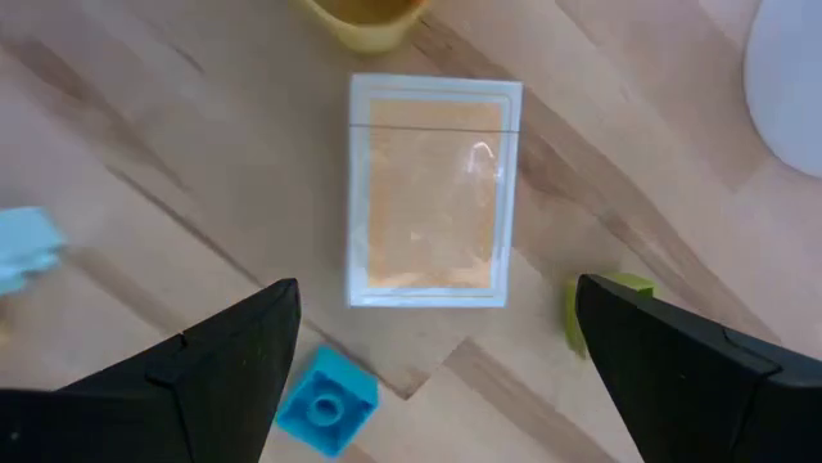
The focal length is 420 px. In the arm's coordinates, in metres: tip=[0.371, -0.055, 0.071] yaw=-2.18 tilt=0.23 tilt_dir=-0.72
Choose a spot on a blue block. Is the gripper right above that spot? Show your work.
Blue block: pixel (332, 400)
Going straight down, the gripper lands at: (431, 254)
Error right in the image ~ -0.040 m
Error up in the image ~ -0.061 m
Image right, in the arm's axes = (cos(yaw), sin(yaw)) = (cos(-2.18), sin(-2.18)) = (-0.572, -0.820)
Image up, in the arm's axes = (-sin(yaw), cos(yaw)) = (0.820, -0.572)
Move = error right * image right + error up * image up = -0.040 * (-0.572, -0.820) + (-0.061) * (0.820, -0.572) = (-0.027, 0.068) m
Goal = tip + move = (0.371, -0.055) + (-0.027, 0.068) = (0.344, 0.013) m
Distance to move = sqrt((-0.027)**2 + 0.068**2) = 0.073 m
Lined up (within 0.02 m)? 0.073 >= 0.02, so no
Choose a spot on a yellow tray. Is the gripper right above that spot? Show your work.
Yellow tray: pixel (366, 37)
Going straight down, the gripper lands at: (431, 254)
Error right in the image ~ -0.024 m
Error up in the image ~ 0.082 m
Image right, in the arm's axes = (cos(yaw), sin(yaw)) = (cos(-2.18), sin(-2.18)) = (-0.572, -0.820)
Image up, in the arm's axes = (-sin(yaw), cos(yaw)) = (0.820, -0.572)
Move = error right * image right + error up * image up = -0.024 * (-0.572, -0.820) + 0.082 * (0.820, -0.572) = (0.081, -0.027) m
Goal = tip + move = (0.371, -0.055) + (0.081, -0.027) = (0.452, -0.082) m
Distance to move = sqrt(0.081**2 + (-0.027)**2) = 0.085 m
Lined up (within 0.02 m)? 0.085 >= 0.02, so no
